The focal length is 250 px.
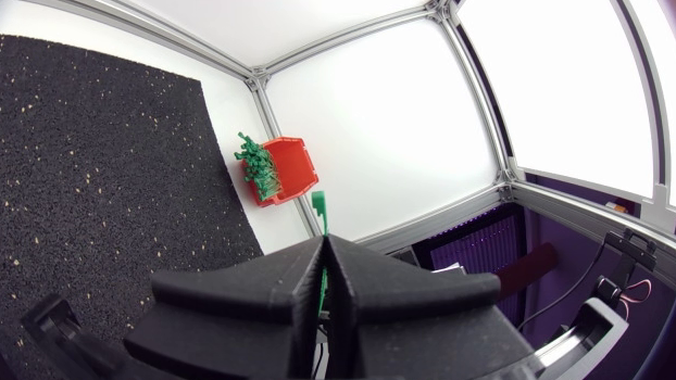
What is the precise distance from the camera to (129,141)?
0.240 meters

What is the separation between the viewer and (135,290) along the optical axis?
0.188 meters

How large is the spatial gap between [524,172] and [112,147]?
1041 mm

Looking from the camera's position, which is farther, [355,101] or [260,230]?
[355,101]

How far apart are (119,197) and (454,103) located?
937 mm

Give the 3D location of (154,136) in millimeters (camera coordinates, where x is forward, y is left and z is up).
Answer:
(293, 277, 77)

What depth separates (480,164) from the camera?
2.639 ft

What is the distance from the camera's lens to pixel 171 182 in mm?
308

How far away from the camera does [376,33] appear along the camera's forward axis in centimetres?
74.6

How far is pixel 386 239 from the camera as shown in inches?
33.39

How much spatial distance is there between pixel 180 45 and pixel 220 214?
0.391 metres

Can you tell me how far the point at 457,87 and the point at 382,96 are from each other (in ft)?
0.936

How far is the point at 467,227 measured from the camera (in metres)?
2.572

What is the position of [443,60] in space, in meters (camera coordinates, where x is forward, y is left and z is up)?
(0.743, -0.391, 0.459)

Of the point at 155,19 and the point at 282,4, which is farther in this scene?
the point at 282,4

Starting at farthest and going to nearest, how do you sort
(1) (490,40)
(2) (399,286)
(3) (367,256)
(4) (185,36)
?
(1) (490,40) > (4) (185,36) > (3) (367,256) > (2) (399,286)

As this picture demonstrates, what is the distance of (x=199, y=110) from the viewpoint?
0.429 m

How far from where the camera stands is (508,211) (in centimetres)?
244.9

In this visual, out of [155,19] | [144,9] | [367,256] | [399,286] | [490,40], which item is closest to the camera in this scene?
[399,286]

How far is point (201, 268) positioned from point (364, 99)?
0.714 m

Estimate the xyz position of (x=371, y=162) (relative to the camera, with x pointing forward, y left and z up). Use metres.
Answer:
(0.843, -0.115, 0.095)

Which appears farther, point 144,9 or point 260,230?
point 260,230

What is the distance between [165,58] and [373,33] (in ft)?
2.249
